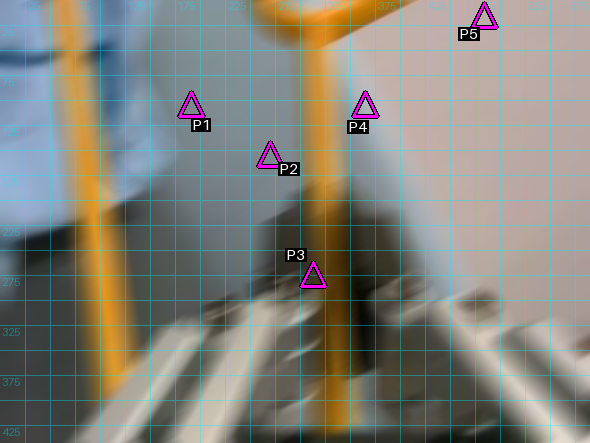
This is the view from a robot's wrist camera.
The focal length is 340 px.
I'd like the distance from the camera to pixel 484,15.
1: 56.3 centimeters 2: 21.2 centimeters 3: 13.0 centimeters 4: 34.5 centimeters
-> 1
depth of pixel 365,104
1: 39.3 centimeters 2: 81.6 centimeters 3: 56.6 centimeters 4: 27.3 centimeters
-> 3
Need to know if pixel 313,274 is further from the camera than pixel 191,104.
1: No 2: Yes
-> 1
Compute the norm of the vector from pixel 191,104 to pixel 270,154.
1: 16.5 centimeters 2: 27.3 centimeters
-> 1
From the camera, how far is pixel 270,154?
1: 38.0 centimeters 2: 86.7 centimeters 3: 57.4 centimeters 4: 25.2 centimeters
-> 3
